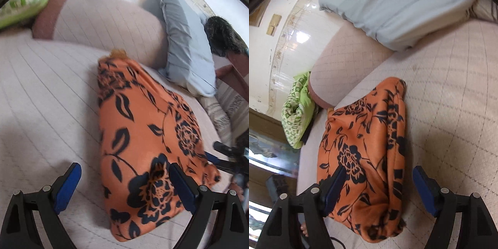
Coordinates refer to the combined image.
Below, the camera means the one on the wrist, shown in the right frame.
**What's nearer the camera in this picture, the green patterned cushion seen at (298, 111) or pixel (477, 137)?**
pixel (477, 137)

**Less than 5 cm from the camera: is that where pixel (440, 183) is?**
no

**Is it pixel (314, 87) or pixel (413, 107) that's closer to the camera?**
pixel (413, 107)

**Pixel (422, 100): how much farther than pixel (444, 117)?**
3.9 cm

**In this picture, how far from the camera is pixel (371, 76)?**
37.0 cm

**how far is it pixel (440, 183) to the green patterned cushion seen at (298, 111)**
61.3 cm

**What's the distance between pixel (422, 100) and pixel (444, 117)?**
5.1 cm

